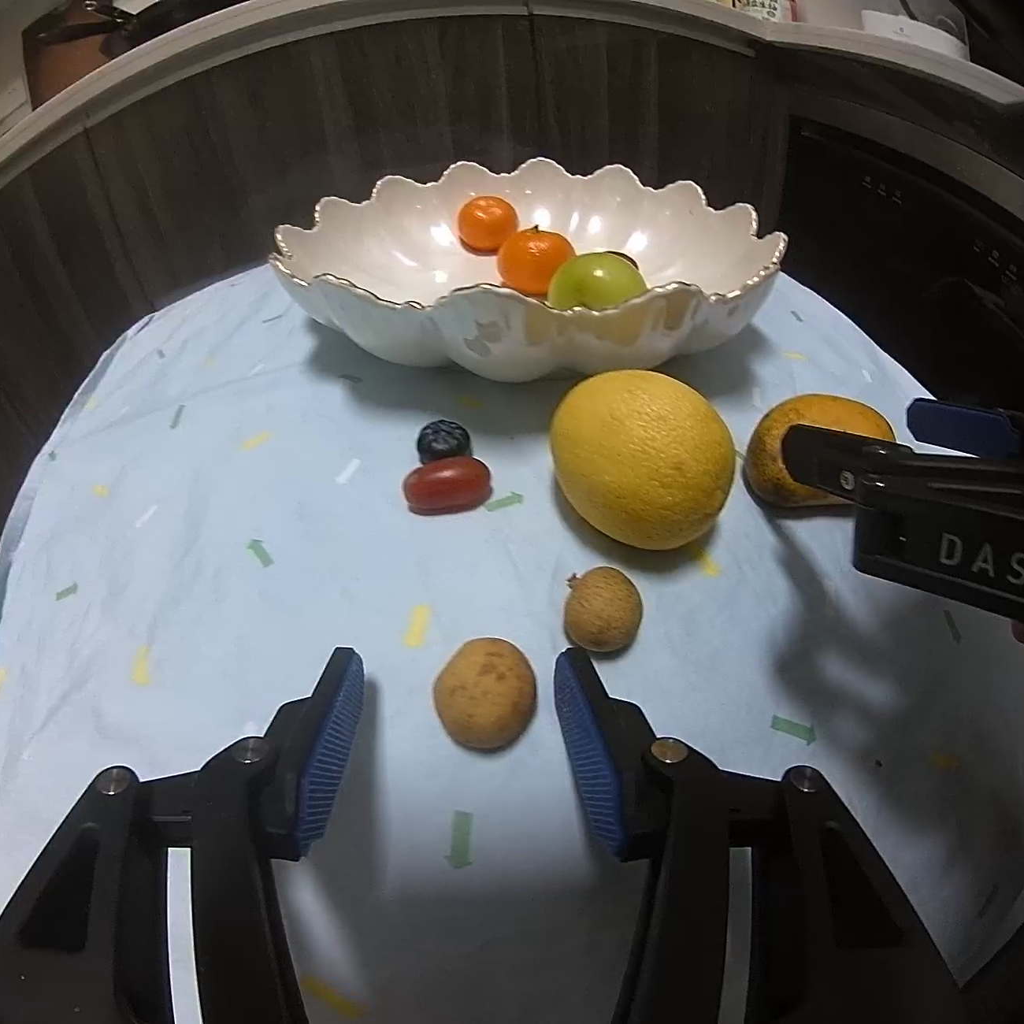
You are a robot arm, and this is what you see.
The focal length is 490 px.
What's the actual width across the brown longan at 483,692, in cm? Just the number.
2.5
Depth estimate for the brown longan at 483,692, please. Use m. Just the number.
0.105
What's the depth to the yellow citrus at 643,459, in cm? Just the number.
11.9
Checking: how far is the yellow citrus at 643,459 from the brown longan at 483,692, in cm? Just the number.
7.1
